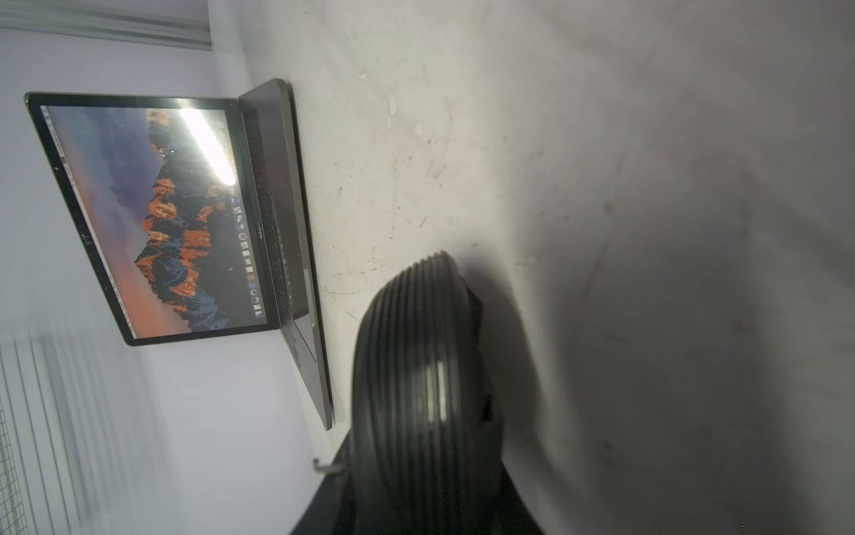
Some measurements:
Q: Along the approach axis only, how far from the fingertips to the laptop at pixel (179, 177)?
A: About 0.311 metres, forward only.
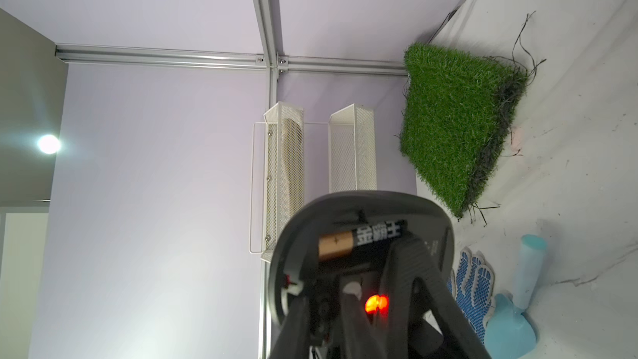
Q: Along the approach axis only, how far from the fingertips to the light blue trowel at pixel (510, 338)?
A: About 0.161 metres, forward only.
